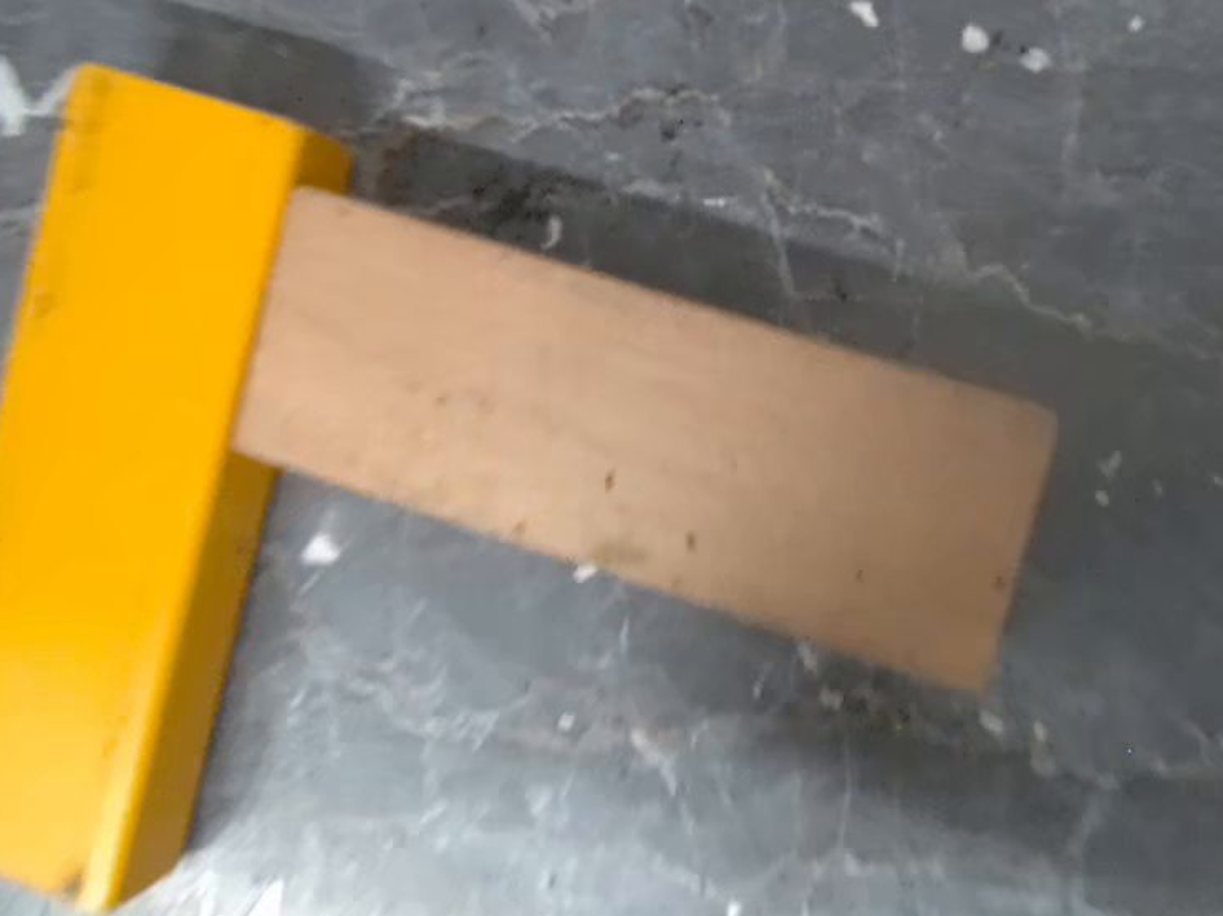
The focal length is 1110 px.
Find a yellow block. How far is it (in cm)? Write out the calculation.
Position in the image: (115, 530)
Edges: (25, 883), (217, 101)
Apparent size = sqrt((217 - 25)^2 + (883 - 101)^2) = 805 px
Real size: about 9.0 cm
Depth = focal length * real size / apparent size = 1110 * 9.0 / 805 = 12.4 cm
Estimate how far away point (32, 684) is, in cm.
13.3
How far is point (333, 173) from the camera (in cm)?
13.5
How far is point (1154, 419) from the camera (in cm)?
13.4
